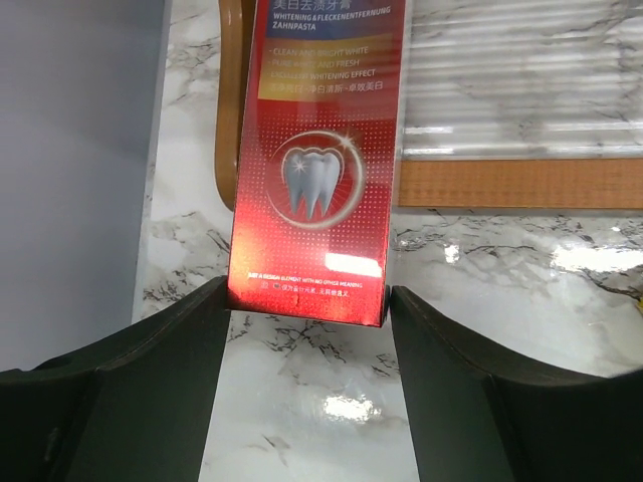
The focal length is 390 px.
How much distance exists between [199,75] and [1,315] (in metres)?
0.16

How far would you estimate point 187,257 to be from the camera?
21.6 cm

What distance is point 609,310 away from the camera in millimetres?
170

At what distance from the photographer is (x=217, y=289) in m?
0.14

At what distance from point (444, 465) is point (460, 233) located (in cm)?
12.1

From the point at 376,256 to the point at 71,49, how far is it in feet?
0.65

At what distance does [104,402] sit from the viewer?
6.7cm

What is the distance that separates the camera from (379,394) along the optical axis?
190mm

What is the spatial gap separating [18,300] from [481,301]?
0.723 ft

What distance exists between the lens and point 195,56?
0.725ft

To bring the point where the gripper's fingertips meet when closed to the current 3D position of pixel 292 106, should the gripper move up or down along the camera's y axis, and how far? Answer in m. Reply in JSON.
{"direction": "up", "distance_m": 0.068}

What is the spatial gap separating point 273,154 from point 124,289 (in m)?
0.17

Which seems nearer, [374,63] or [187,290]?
[374,63]

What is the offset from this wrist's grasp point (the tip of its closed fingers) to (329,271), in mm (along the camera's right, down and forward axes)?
(8, -10, -17)

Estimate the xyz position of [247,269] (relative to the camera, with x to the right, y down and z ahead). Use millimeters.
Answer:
(-27, 8, 137)

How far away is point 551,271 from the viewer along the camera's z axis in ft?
0.58

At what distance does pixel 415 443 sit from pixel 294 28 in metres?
0.14

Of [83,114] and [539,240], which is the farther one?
[83,114]

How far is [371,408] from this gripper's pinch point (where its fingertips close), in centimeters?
7.9

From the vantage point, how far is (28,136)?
0.19 metres

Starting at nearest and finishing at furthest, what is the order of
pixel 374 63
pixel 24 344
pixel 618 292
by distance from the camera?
1. pixel 374 63
2. pixel 618 292
3. pixel 24 344

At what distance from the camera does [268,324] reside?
0.670 feet

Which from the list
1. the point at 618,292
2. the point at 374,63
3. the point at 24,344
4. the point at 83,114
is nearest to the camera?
the point at 374,63

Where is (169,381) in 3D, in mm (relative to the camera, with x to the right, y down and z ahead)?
(-37, 33, 94)

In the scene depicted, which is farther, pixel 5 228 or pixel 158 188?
pixel 158 188

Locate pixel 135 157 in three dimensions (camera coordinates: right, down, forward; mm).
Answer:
(-123, -58, 255)

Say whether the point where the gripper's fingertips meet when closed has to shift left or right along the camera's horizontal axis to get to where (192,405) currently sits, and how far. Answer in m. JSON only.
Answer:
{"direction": "left", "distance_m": 0.031}
